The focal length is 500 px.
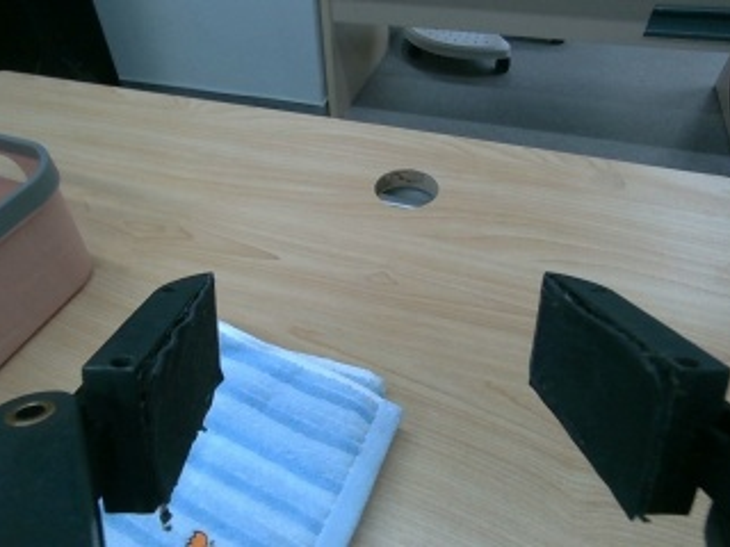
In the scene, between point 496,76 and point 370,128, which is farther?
point 496,76

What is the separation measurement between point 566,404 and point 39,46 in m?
1.61

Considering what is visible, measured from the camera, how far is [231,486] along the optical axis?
0.22 m

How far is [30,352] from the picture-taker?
0.29 m

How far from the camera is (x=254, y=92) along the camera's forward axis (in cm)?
154.5

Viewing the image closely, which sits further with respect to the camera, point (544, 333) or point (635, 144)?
point (635, 144)

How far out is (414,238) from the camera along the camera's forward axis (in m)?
0.35

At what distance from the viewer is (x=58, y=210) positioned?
287mm

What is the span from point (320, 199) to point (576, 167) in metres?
0.20

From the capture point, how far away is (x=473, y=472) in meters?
0.24

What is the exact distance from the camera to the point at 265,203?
382mm

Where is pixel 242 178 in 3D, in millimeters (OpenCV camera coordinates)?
(-102, -79, 406)

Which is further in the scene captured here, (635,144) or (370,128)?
(635,144)

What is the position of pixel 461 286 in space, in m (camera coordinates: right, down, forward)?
(0.061, 0.008, 0.320)

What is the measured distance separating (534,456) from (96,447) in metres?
0.22

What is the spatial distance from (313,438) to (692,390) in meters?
0.19

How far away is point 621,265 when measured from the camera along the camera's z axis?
330 millimetres
